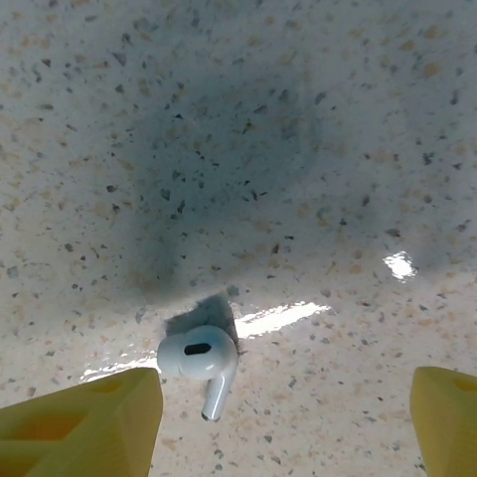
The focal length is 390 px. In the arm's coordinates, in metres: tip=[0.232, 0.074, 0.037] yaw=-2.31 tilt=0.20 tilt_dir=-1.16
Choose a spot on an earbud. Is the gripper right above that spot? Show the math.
Earbud: at (202, 353)
Going straight down, the gripper lands at: (277, 329)
Gap right in the picture ~ -0.021 m
Gap up in the picture ~ 0.001 m
Picture right, in the arm's axes = (cos(yaw), sin(yaw)) = (cos(-2.31), sin(-2.31)) = (-0.674, -0.739)
Picture up, in the arm's axes = (-sin(yaw), cos(yaw)) = (0.739, -0.674)
Move = gap right * picture right + gap up * picture up = -0.021 * (-0.674, -0.739) + 0.001 * (0.739, -0.674) = (0.015, 0.015) m
New position = tip + move = (0.232, 0.074) + (0.015, 0.015) = (0.247, 0.089) m
Distance to move = sqrt(0.015**2 + 0.015**2) = 0.021 m
Lined up (within 0.02 m)? 0.021 >= 0.02, so no
